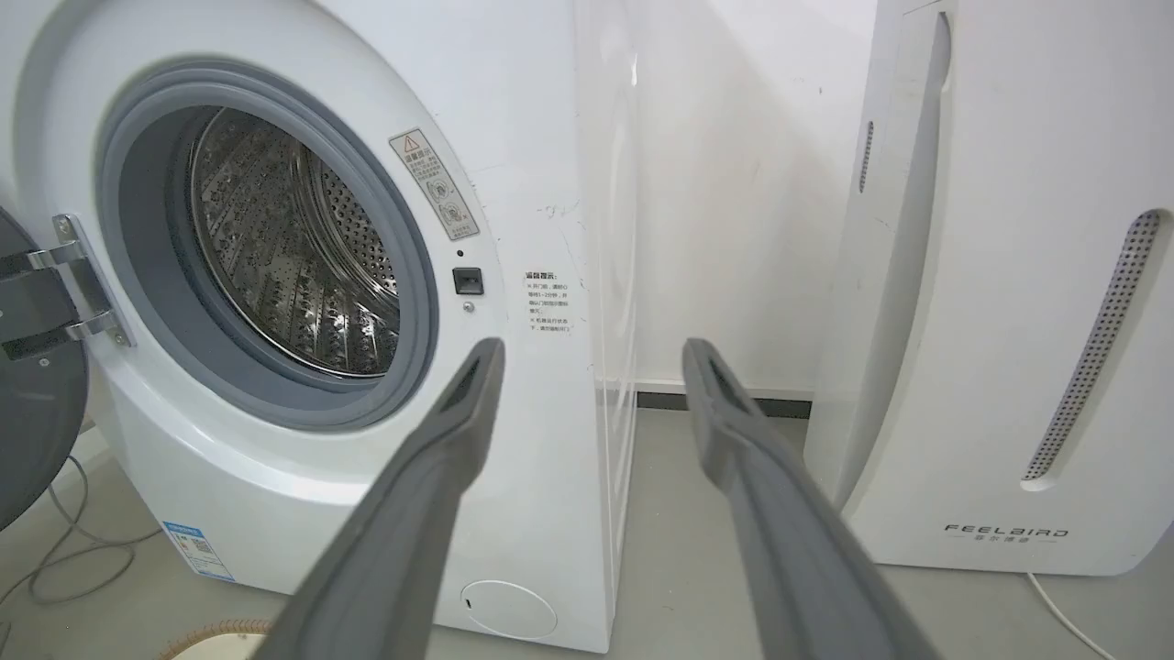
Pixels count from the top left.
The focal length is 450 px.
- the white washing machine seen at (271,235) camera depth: 27 inches
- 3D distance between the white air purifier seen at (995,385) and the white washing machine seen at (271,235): 38 inches
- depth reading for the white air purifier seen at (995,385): 18 inches
